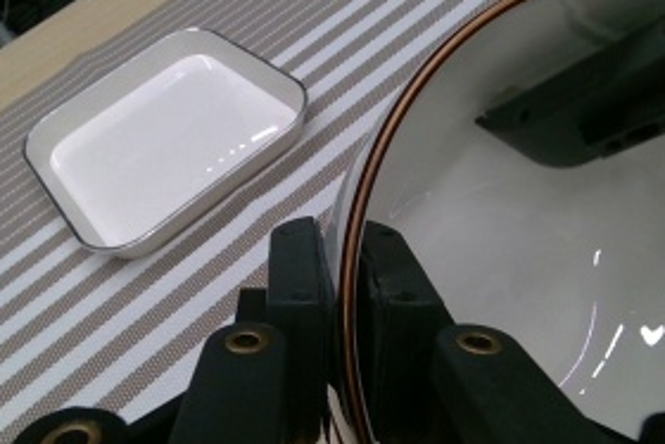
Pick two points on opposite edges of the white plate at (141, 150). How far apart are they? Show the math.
True span ≈ 15.2 cm
Edge pixels: (59, 209), (272, 67)
Span in the image = √((272 - 59)² + (209 - 67)²) = 256 px
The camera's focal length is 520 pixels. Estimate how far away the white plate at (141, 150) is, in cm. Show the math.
Depth = focal length × true span / span in the image = 520 × 15.2 / 256 = 30.9 cm
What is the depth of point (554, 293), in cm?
15.3
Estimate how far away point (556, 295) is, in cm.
15.3
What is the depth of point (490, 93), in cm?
10.4
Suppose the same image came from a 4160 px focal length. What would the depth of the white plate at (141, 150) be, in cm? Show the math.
Depth = focal length × true span / span in the image = 4160 × 15.2 / 256 = 247.0 cm
